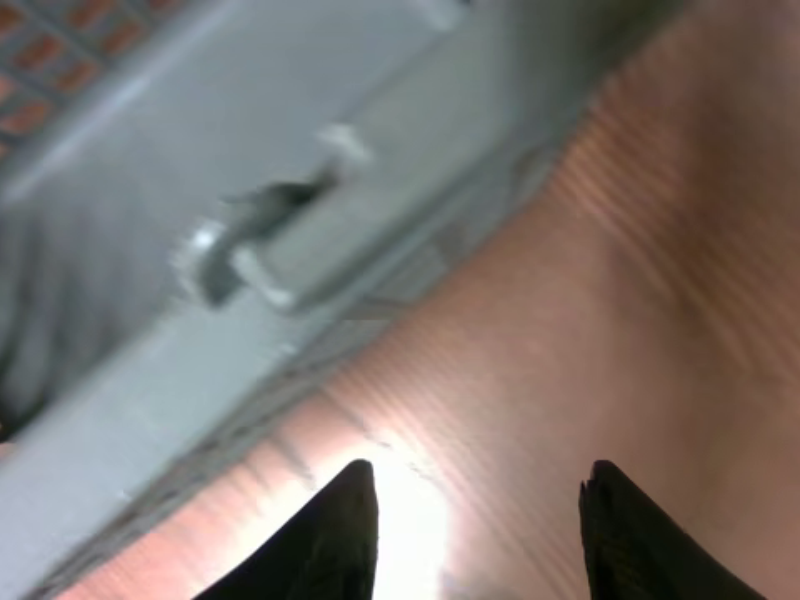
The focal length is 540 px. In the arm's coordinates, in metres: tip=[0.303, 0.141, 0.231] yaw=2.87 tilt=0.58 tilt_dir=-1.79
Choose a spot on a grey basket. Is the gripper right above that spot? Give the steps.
Grey basket: pixel (279, 159)
Where the gripper would land: (484, 402)
Gap right in the image ~ -0.124 m
Gap up in the image ~ 0.145 m
Image right, in the arm's axes = (cos(yaw), sin(yaw)) = (cos(2.87), sin(2.87)) = (-0.963, 0.268)
Image up, in the arm's axes = (-sin(yaw), cos(yaw)) = (-0.268, -0.963)
Move = gap right * image right + gap up * image up = -0.124 * (-0.963, 0.268) + 0.145 * (-0.268, -0.963) = (0.081, -0.173) m
Goal = tip + move = (0.303, 0.141) + (0.081, -0.173) = (0.384, -0.032) m
Length of the move = sqrt(0.081**2 + (-0.173)**2) = 0.191 m
Lined up (within 0.02 m)? 0.191 >= 0.02, so no
